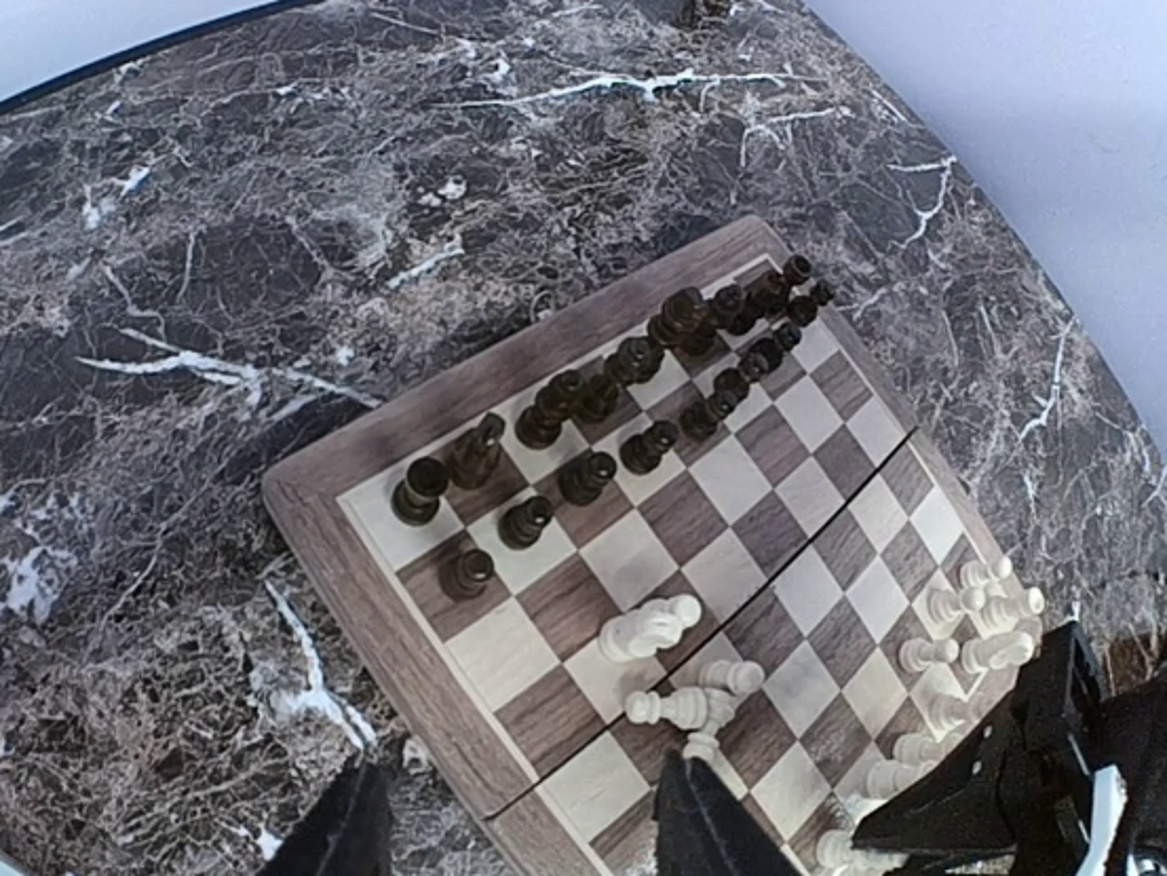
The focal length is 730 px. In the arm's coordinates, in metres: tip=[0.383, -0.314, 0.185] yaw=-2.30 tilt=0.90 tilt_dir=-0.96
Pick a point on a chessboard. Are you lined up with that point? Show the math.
Chessboard: at (813, 520)
Going straight down, the gripper lands at: (388, 761)
Gap right in the image ≈ 0.177 m
Gap up in the image ≈ 0.095 m
Image right, in the arm's axes = (cos(yaw), sin(yaw)) = (cos(-2.30), sin(-2.30)) = (-0.666, -0.746)
Image up, in the arm's axes = (-sin(yaw), cos(yaw)) = (0.746, -0.666)
Move = gap right * image right + gap up * image up = 0.177 * (-0.666, -0.746) + 0.095 * (0.746, -0.666) = (-0.047, -0.195) m
Target = tip + move = (0.383, -0.314) + (-0.047, -0.195) = (0.336, -0.509) m
Distance to move = sqrt((-0.047)^2 + (-0.195)^2) = 0.201 m
Lined up (within 0.02 m)? 0.201 >= 0.02, so no
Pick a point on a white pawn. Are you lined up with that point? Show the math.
White pawn: at (921, 653)
Going straight down, the gripper lands at: (388, 761)
Gap right in the image ≈ 0.225 m
Gap up in the image ≈ 0.031 m
Image right, in the arm's axes = (cos(yaw), sin(yaw)) = (cos(-2.30), sin(-2.30)) = (-0.666, -0.746)
Image up, in the arm's axes = (-sin(yaw), cos(yaw)) = (0.746, -0.666)
Move = gap right * image right + gap up * image up = 0.225 * (-0.666, -0.746) + 0.031 * (0.746, -0.666) = (-0.127, -0.188) m
Target = tip + move = (0.383, -0.314) + (-0.127, -0.188) = (0.256, -0.502) m
Distance to move = sqrt((-0.127)^2 + (-0.188)^2) = 0.227 m
Lined up (within 0.02 m)? 0.227 >= 0.02, so no
